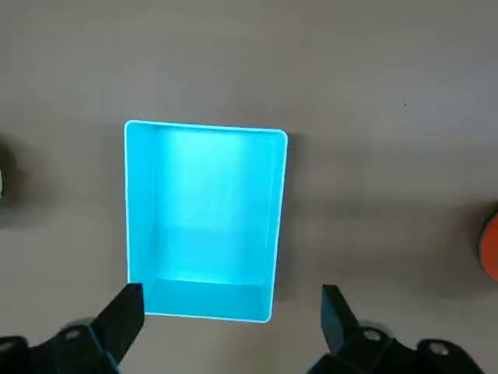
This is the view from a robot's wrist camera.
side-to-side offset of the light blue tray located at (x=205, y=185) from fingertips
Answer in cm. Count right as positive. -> -8.3
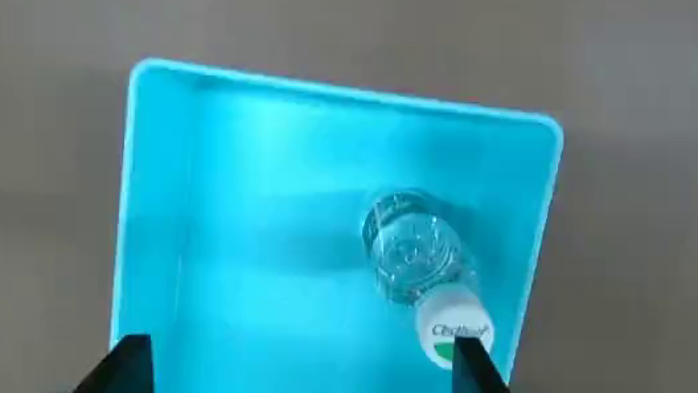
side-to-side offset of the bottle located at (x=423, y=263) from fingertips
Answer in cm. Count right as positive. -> 5.8
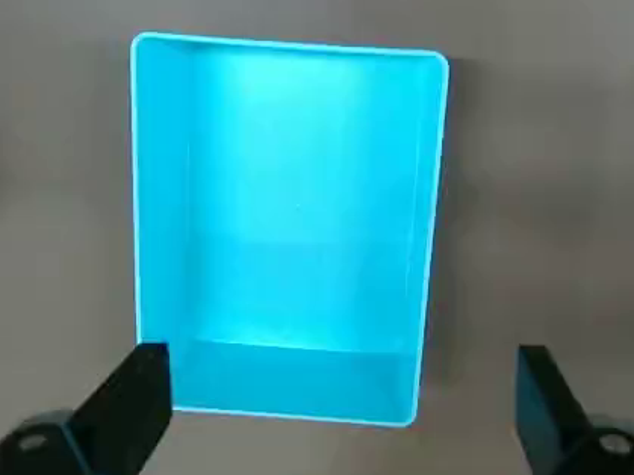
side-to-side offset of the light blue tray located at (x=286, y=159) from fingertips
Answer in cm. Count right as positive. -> -8.5
